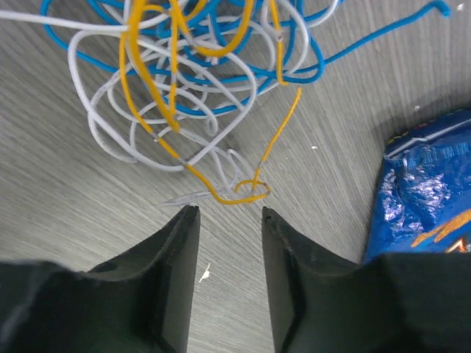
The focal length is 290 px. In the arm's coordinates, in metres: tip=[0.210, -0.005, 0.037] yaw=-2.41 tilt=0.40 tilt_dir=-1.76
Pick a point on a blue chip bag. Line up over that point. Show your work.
Blue chip bag: at (422, 205)
Spot straight below the gripper: (215, 183)
Offset right in the image ≈ 0.133 m
Offset up in the image ≈ -0.025 m
Image right, in the arm's axes = (cos(yaw), sin(yaw)) = (cos(-2.41), sin(-2.41)) = (-0.744, -0.668)
Image up, in the arm's axes = (-sin(yaw), cos(yaw)) = (0.668, -0.744)
Move = offset right · image right + offset up · image up = 0.133 · (-0.744, -0.668) + (-0.025) · (0.668, -0.744) = (-0.116, -0.070) m
Target = tip + move = (0.210, -0.005) + (-0.116, -0.070) = (0.094, -0.075) m
Distance to move = √((-0.116)² + (-0.070)²) = 0.135 m
Lined up before the move (within 0.02 m)? 0.135 ≥ 0.02, so no
